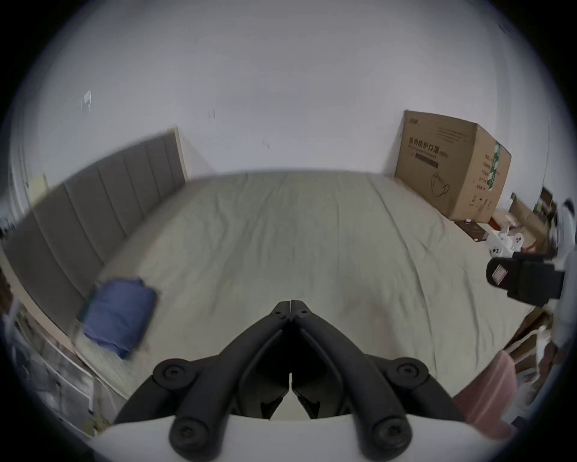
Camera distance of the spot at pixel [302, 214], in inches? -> Approximately 23.6 inches.
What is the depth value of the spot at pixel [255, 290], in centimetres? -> Approximately 35.5 centimetres.
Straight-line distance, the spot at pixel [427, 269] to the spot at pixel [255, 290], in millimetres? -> Approximately 460 millimetres.
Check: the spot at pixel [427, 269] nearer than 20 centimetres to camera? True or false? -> False.
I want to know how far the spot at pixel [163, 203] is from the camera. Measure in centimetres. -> Approximately 75.5 centimetres.
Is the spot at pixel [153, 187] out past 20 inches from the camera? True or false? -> True.
